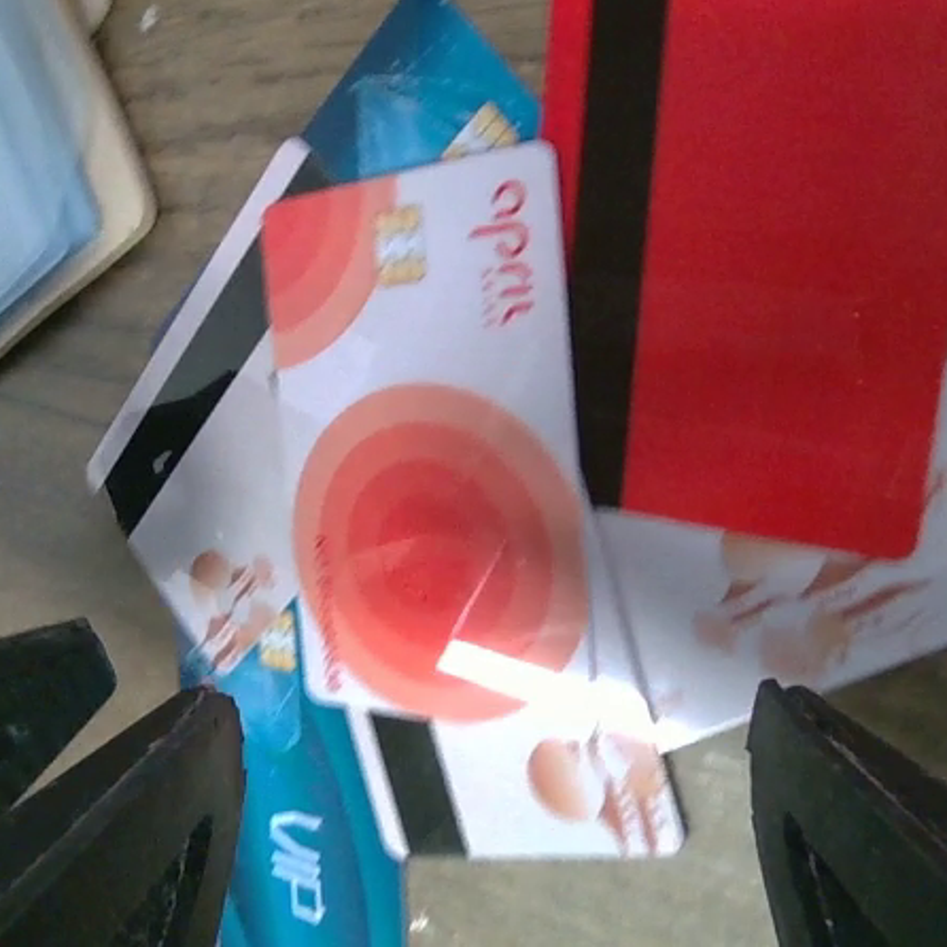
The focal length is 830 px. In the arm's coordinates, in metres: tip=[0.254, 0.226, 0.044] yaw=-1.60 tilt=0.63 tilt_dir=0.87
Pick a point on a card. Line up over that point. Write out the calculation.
Card: at (729, 608)
Spot straight below the gripper: (593, 665)
Gap right in the image ≈ 0.020 m
Gap up in the image ≈ 0.011 m
Image right, in the arm's axes = (cos(yaw), sin(yaw)) = (cos(-1.60), sin(-1.60)) = (-0.029, -1.000)
Image up, in the arm's axes = (-sin(yaw), cos(yaw)) = (1.000, -0.029)
Move = gap right × image right + gap up × image up = 0.020 × (-0.029, -1.000) + 0.011 × (1.000, -0.029) = (0.010, -0.020) m
Target = tip + move = (0.254, 0.226) + (0.010, -0.020) = (0.264, 0.206) m
Distance to move = √(0.010² + (-0.020)²) = 0.022 m
Lined up before moving (within 0.02 m)? 0.022 ≥ 0.02, so no
